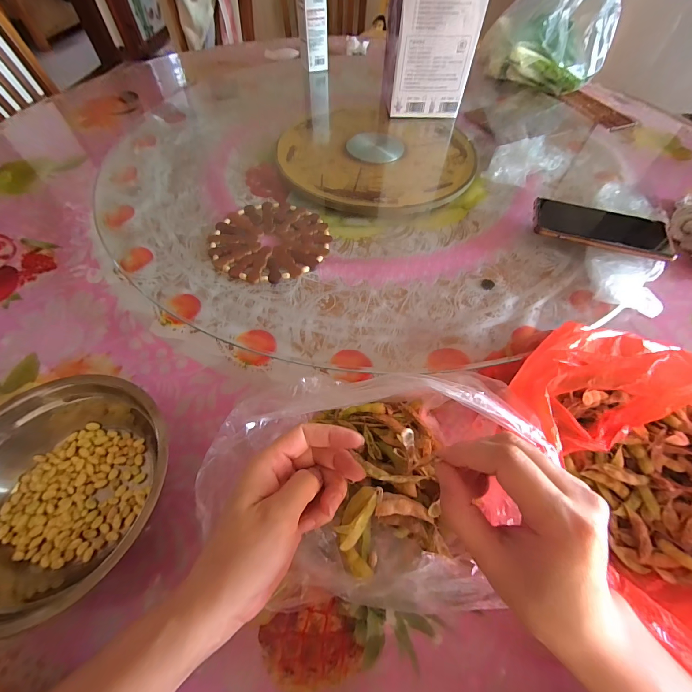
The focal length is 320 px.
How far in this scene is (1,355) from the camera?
341 millimetres

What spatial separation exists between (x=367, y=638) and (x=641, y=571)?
0.720 ft

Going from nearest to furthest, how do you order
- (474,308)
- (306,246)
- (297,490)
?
(297,490)
(474,308)
(306,246)

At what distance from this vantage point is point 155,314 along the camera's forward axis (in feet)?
1.209

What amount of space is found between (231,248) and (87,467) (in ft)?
0.927

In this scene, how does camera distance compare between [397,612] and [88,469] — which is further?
[88,469]

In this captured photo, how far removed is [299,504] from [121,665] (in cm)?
11.1

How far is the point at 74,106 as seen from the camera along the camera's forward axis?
24.87 inches

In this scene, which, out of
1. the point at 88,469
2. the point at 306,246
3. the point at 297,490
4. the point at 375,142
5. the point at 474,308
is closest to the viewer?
the point at 297,490

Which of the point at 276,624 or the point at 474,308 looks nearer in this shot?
the point at 276,624

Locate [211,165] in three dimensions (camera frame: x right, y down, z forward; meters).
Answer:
(-0.223, -0.301, 0.524)

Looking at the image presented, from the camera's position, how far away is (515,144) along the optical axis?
1.759 ft

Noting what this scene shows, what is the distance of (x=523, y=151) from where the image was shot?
529mm

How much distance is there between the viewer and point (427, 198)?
462 millimetres

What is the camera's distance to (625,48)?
4.635ft

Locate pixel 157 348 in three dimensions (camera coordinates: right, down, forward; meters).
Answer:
(-0.209, 0.003, 0.350)

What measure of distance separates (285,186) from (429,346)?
34.5 centimetres

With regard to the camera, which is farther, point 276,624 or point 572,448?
point 572,448

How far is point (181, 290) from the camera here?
38.3cm

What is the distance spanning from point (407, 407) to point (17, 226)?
23.10 inches

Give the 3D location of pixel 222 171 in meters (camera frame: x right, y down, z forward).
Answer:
(-0.201, -0.285, 0.515)

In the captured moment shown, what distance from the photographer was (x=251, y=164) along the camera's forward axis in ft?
1.740

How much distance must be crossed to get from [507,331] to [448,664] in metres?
0.302
